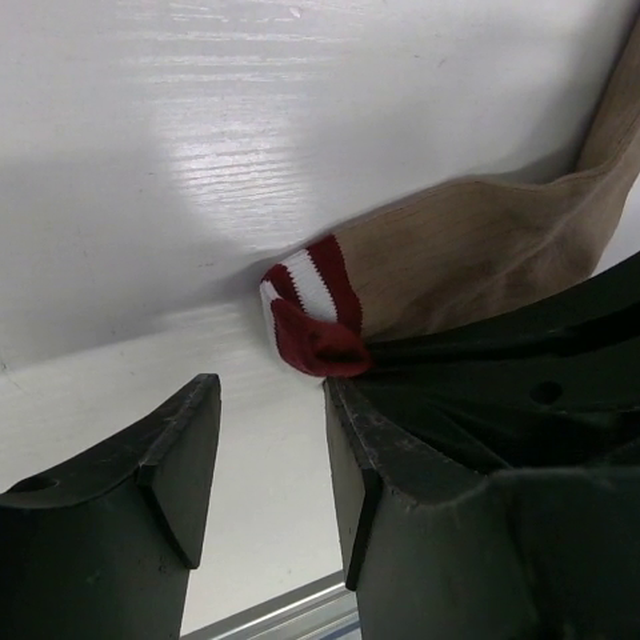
Q: Should the gripper move to the right or to the left in order to pull away from the red-and-white striped cuff?
[a] left [b] right
A: [a] left
Q: camera fixed. does the sock move left or right to get centred horizontally?
[a] right [b] left
A: [b] left
